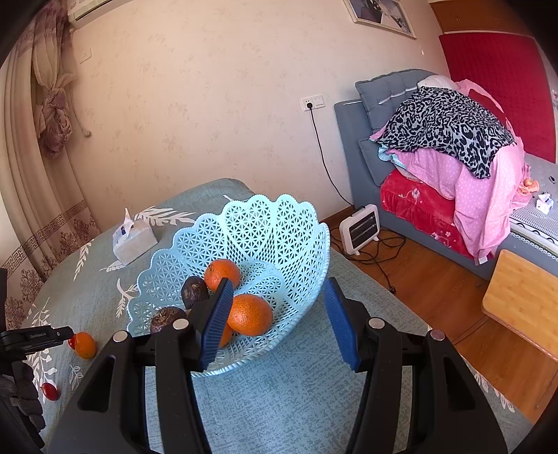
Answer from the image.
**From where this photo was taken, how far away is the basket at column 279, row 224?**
About 248 mm

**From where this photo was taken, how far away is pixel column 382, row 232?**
About 1363 mm

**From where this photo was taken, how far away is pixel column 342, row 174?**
About 1515 mm

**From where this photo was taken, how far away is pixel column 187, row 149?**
About 1070 mm

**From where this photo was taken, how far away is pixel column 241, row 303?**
About 159 mm

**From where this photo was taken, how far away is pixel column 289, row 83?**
About 1140 mm

